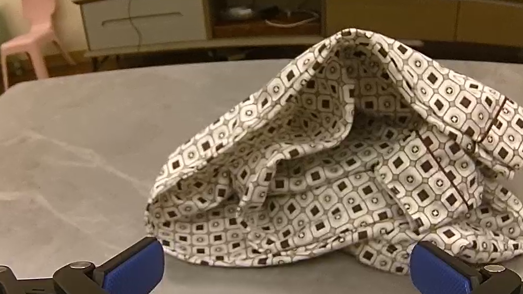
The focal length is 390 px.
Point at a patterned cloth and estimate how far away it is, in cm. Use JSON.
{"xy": [368, 150], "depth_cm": 29.7}
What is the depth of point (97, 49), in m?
1.656
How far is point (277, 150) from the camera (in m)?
0.272
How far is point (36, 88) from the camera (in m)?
0.610
